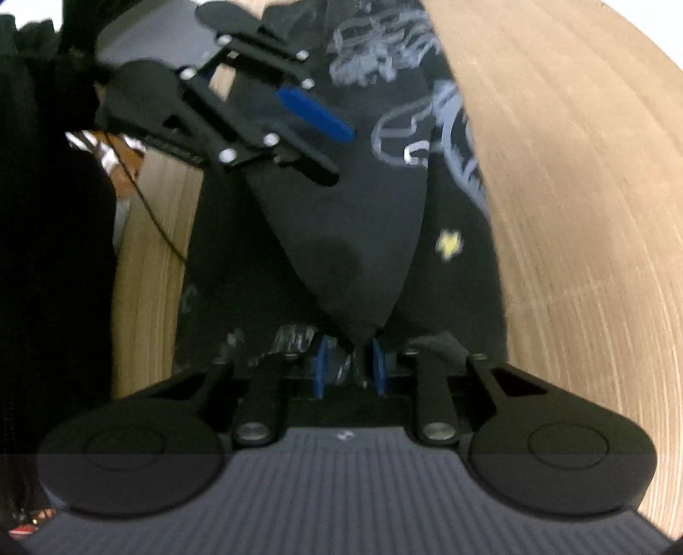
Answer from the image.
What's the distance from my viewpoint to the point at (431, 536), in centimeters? 4 centimeters.
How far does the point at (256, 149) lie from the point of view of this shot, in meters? 0.14 meters.
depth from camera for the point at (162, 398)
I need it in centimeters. 7 centimeters.
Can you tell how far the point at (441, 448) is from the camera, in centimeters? 6 centimeters.
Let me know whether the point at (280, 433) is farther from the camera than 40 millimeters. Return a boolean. True
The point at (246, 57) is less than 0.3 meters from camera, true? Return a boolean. True
